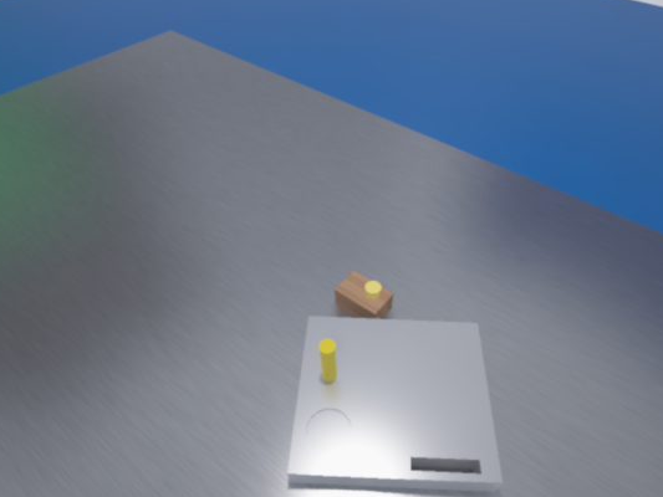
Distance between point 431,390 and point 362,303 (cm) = 14.2
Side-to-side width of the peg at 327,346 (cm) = 1.7
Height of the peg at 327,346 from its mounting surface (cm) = 6.4
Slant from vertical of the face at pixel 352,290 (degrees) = 89
